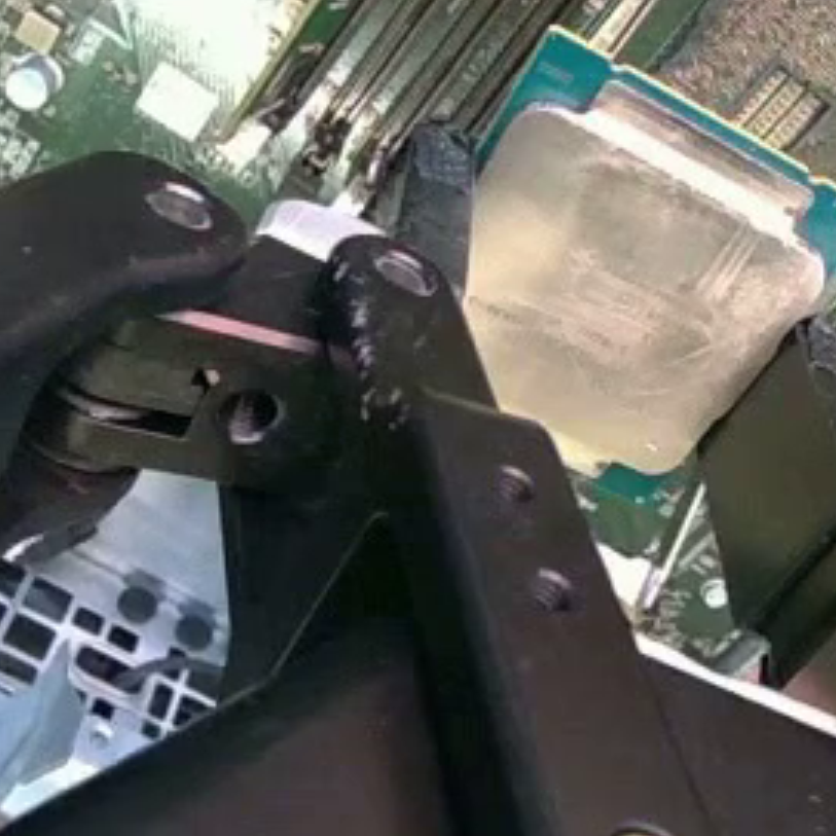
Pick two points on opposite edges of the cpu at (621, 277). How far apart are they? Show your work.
Actual span ≈ 4.1 cm
Endpoints: (474, 194), (766, 360)
Span in the image = sqrt((766 - 474)^2 + (360 - 194)^2) = 336 px
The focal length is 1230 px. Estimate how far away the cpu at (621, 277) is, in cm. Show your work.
Distance from the camera = focal length * actual span / span in the image = 1230 * 4.1 / 336 = 15.0 cm
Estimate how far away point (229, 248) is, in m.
0.103
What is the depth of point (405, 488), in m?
0.085
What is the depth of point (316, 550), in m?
0.100
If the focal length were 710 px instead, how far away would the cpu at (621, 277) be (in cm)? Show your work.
Distance from the camera = focal length * actual span / span in the image = 710 * 4.1 / 336 = 8.7 cm
